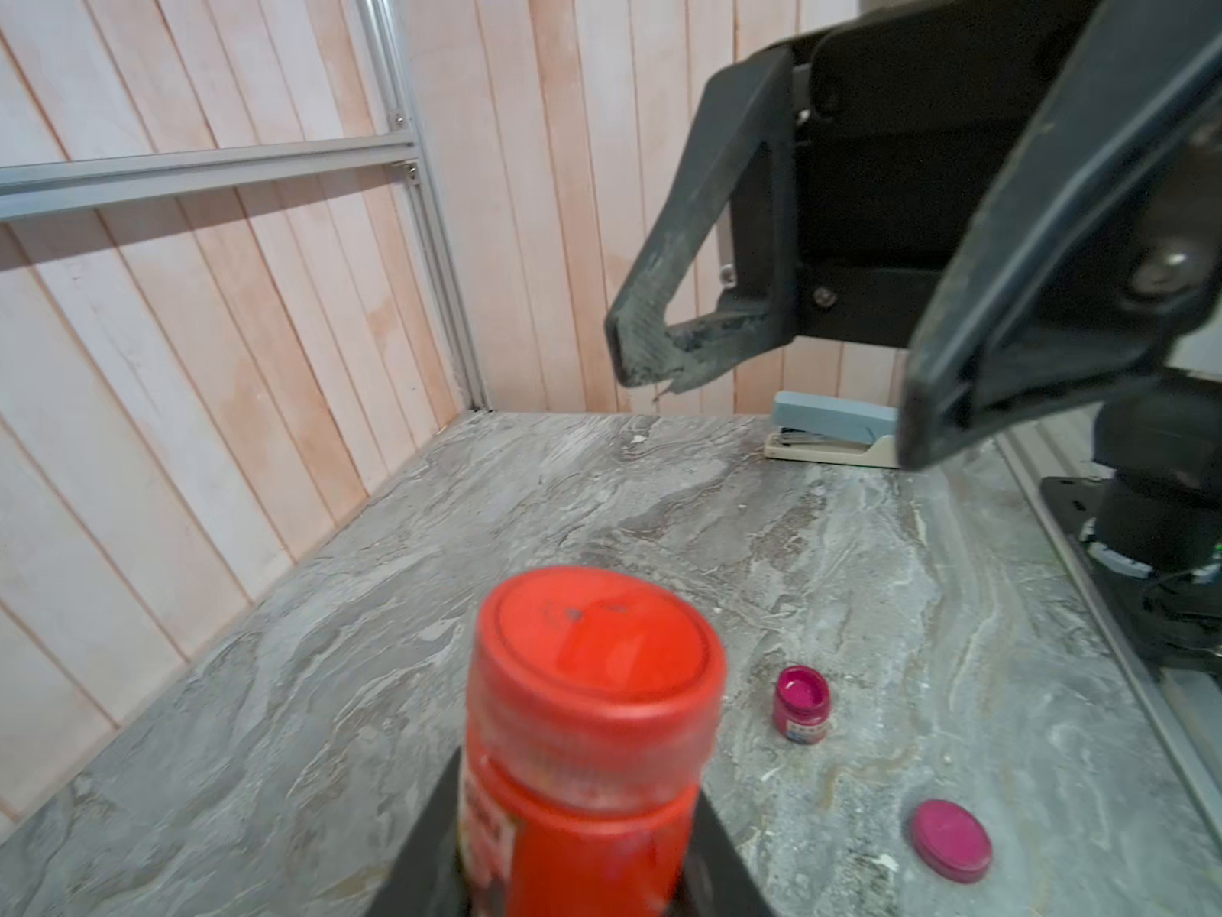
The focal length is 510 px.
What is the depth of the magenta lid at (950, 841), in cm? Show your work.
Real size ≈ 3.5 cm
Opposite edges: (934, 871), (967, 811)
Size in pixels = √((967 − 934)² + (871 − 811)²) = 68 px
Depth = focal length × real size / size in pixels = 510 × 3.5 / 68 = 26.2 cm
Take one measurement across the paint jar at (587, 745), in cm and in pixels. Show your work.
Real size ≈ 2.9 cm
Opposite edges: (466, 737), (709, 755)
Size in pixels = √((709 − 466)² + (755 − 737)²) = 244 px
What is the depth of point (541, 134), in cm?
65.0
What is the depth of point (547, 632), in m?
0.063
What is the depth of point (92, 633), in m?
0.420
